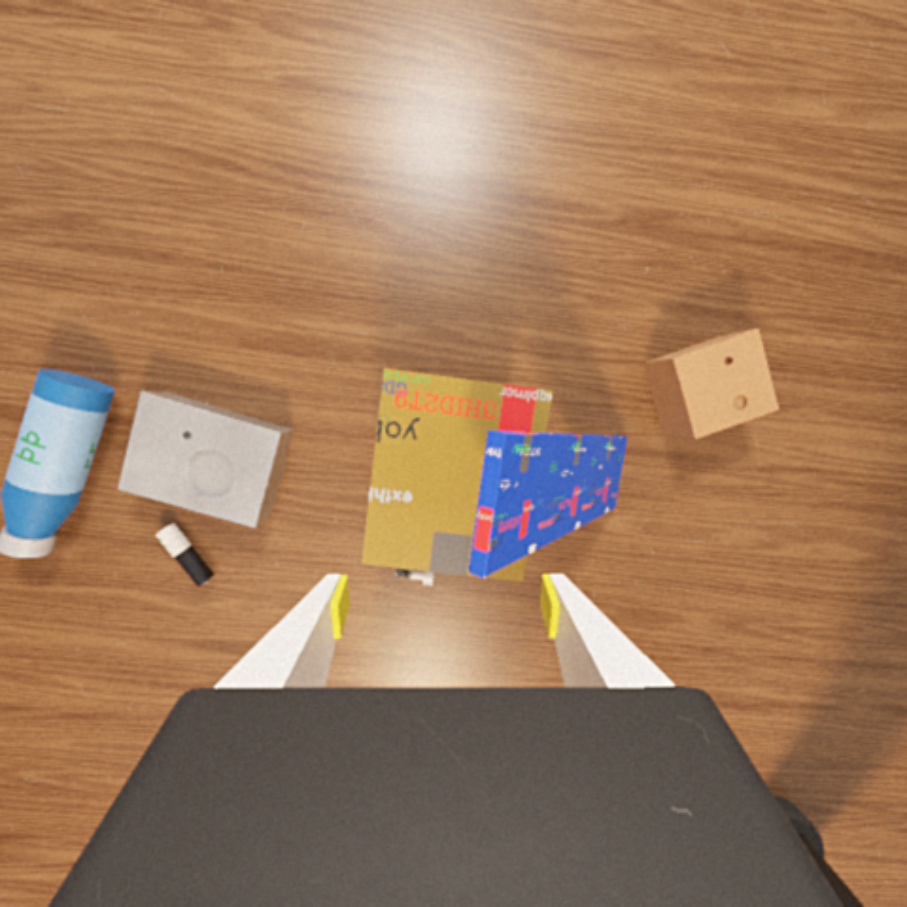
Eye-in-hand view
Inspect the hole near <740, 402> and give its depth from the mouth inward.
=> 0.4 cm
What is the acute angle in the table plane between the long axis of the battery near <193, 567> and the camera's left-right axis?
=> 55°
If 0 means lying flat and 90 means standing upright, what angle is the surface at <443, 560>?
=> 0°
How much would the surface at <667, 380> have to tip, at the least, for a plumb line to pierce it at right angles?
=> 90°
